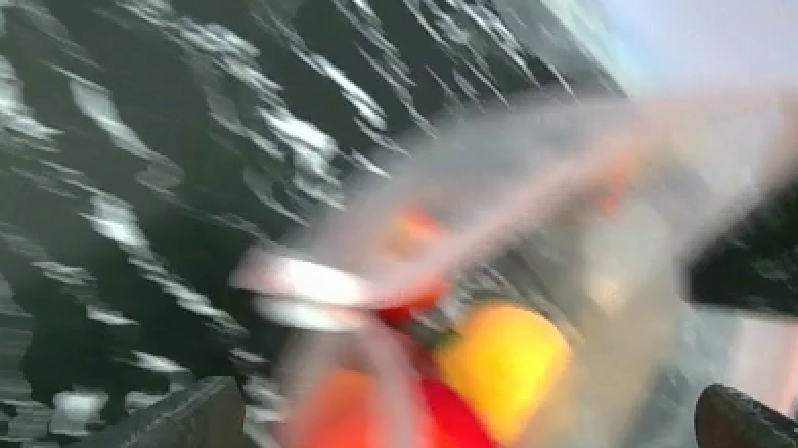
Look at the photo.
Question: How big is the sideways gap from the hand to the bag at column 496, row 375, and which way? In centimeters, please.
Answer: For the bag at column 496, row 375: 1.0 cm to the right.

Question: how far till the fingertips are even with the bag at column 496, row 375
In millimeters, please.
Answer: It's 156 mm.

